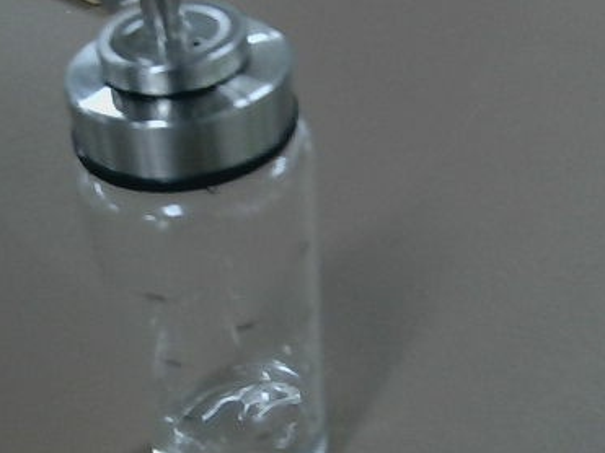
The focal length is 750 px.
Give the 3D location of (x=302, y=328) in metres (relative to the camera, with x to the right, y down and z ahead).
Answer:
(0.000, 0.029, 0.216)

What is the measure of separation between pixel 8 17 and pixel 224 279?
44.6 cm

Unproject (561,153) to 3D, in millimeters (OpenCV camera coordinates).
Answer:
(131, -37, 396)

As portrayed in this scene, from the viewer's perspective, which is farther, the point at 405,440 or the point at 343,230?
the point at 343,230

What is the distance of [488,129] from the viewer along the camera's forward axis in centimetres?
41.5

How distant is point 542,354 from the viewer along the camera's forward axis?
0.304 m

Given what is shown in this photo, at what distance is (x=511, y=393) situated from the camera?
29.0cm

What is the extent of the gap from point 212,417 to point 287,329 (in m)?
0.036

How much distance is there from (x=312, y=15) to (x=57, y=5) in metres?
0.194

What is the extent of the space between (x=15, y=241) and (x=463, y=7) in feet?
1.079

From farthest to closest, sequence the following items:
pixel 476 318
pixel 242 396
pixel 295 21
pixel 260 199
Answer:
1. pixel 295 21
2. pixel 476 318
3. pixel 242 396
4. pixel 260 199

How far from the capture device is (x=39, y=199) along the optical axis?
0.392 m

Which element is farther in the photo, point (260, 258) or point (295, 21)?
point (295, 21)

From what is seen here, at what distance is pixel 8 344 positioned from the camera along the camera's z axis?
31.8cm

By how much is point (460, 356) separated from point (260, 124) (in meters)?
0.171

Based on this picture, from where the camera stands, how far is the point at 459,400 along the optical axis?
0.950 feet

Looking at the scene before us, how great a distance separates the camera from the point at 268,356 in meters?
0.211

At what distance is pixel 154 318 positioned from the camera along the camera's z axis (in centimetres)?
19.6

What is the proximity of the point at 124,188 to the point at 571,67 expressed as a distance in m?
0.355

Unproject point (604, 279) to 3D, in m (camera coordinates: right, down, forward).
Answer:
(0.128, 0.023, 0.332)

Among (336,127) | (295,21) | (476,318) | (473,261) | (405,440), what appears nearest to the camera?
(405,440)

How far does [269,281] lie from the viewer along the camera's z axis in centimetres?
19.5

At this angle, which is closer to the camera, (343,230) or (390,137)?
(343,230)
